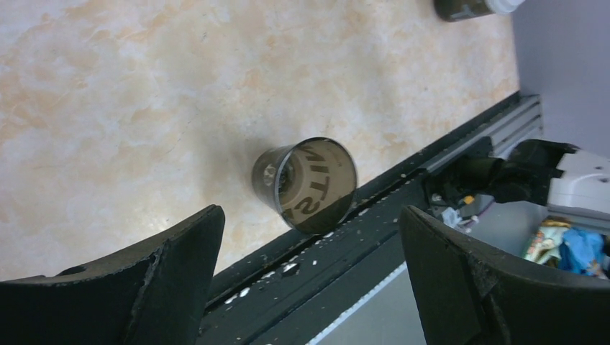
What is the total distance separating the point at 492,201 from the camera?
60.7cm

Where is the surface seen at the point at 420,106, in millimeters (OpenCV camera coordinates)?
(170, -102, 479)

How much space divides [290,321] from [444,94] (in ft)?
1.369

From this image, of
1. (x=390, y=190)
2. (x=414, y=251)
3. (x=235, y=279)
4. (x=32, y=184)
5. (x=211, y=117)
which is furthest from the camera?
(x=390, y=190)

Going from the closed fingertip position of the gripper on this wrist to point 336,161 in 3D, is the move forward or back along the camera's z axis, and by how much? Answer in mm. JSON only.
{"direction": "forward", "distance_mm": 158}

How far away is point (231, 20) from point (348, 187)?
207 mm

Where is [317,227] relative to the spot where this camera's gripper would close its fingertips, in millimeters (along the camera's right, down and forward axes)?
(7, 32, 140)

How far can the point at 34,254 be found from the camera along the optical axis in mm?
251

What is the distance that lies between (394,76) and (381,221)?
0.209 m

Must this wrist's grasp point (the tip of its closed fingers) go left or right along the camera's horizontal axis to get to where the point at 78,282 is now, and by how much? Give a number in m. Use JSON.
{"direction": "left", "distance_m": 0.044}

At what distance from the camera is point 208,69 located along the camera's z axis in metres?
0.309

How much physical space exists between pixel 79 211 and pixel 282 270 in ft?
0.707

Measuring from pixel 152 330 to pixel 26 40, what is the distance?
27.4 centimetres

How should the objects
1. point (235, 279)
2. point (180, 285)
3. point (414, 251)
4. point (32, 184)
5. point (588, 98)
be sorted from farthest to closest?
point (588, 98)
point (235, 279)
point (32, 184)
point (414, 251)
point (180, 285)

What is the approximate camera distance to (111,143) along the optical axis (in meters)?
0.272

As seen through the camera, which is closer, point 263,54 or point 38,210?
point 38,210

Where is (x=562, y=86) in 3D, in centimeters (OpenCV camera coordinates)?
(52.7, -17.9, 64.1)

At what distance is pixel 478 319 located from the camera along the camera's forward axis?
0.079 meters

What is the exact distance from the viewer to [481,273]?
0.078 meters

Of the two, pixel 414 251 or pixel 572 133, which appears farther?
pixel 572 133

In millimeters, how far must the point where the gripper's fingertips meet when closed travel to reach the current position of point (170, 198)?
204

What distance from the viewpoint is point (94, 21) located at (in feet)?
0.844

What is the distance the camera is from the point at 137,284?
76 millimetres

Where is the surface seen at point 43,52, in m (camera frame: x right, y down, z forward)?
(-0.210, -0.095, 0.242)

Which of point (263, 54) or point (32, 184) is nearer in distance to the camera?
point (32, 184)

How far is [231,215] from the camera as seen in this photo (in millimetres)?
336

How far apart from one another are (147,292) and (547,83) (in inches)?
32.62
